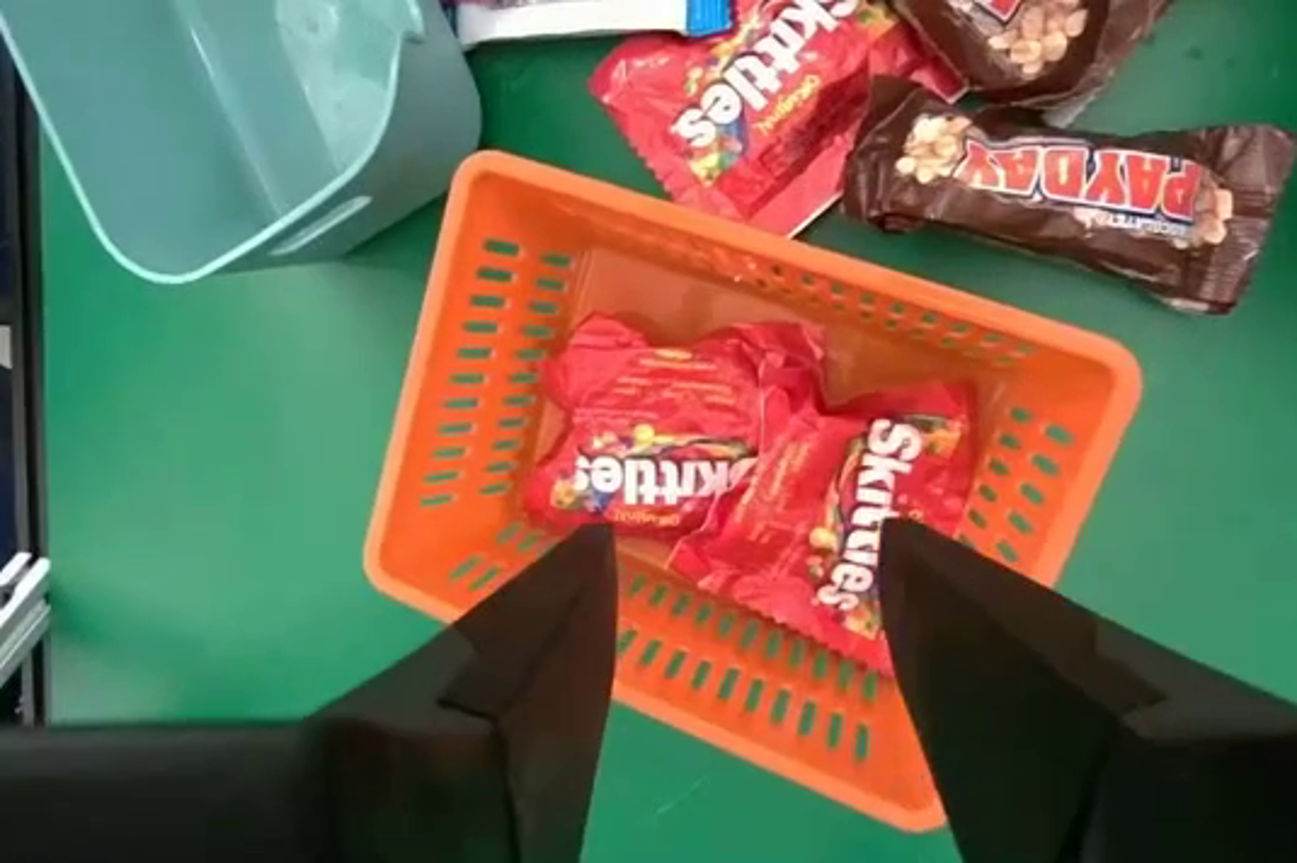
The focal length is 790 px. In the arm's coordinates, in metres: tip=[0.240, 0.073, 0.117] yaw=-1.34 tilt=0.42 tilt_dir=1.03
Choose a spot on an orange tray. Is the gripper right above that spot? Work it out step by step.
Orange tray: at (478, 461)
Where the gripper would land: (825, 483)
Error right in the image ≈ -0.097 m
Error up in the image ≈ 0.004 m
Image right, in the arm's axes = (cos(yaw), sin(yaw)) = (cos(-1.34), sin(-1.34)) = (0.229, -0.973)
Image up, in the arm's axes = (-sin(yaw), cos(yaw)) = (0.973, 0.229)
Move = error right × image right + error up × image up = -0.097 × (0.229, -0.973) + 0.004 × (0.973, 0.229) = (-0.018, 0.095) m
New position = tip + move = (0.240, 0.073) + (-0.018, 0.095) = (0.222, 0.168) m
Length of the move = √((-0.018)² + 0.095²) = 0.097 m
Lined up (within 0.02 m)? 0.097 ≥ 0.02, so no
